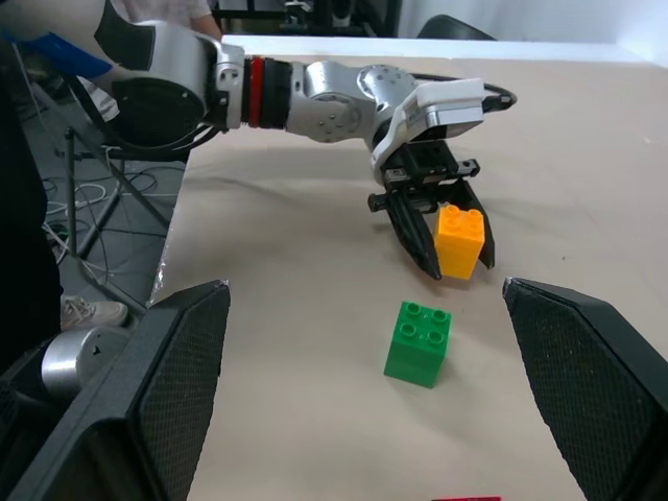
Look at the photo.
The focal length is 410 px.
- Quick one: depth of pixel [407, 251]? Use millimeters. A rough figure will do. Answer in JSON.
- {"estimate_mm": 314}
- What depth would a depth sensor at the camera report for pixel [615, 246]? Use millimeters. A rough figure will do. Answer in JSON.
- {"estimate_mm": 352}
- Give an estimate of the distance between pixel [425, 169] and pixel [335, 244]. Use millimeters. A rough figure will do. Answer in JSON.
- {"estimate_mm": 92}
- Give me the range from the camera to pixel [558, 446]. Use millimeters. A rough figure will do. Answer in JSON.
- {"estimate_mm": 80}
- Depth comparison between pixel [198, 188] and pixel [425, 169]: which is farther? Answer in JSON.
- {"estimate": "pixel [198, 188]"}
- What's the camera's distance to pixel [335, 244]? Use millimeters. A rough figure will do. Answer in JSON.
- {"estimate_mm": 340}
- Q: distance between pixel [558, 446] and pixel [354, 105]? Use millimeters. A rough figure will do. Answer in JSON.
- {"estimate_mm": 292}
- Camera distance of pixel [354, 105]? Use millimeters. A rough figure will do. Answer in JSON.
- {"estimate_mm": 327}
